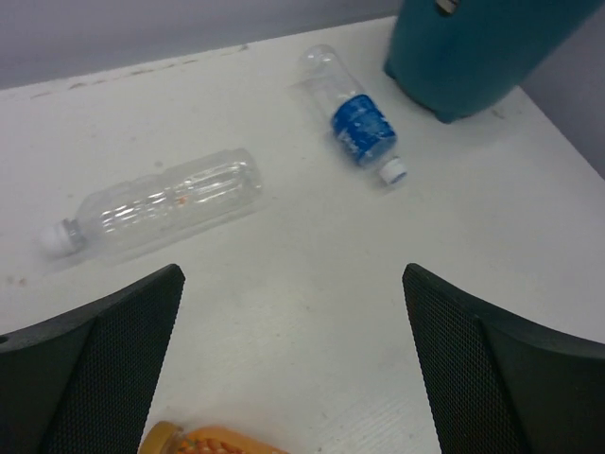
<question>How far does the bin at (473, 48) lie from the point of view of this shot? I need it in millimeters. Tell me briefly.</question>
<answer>Along the camera's viewing axis, the bin at (473, 48) is 449 millimeters out.</answer>
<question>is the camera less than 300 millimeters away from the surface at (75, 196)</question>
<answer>no</answer>
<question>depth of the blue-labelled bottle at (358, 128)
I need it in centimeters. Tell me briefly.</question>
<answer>The camera sees the blue-labelled bottle at (358, 128) at a depth of 45.4 centimeters.</answer>
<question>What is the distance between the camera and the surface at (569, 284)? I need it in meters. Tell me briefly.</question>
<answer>The depth of the surface at (569, 284) is 0.490 meters.</answer>
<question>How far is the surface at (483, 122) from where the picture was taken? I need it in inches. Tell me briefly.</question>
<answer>From the lens, the surface at (483, 122) is about 23.4 inches away.</answer>
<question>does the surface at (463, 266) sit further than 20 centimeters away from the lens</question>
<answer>yes</answer>
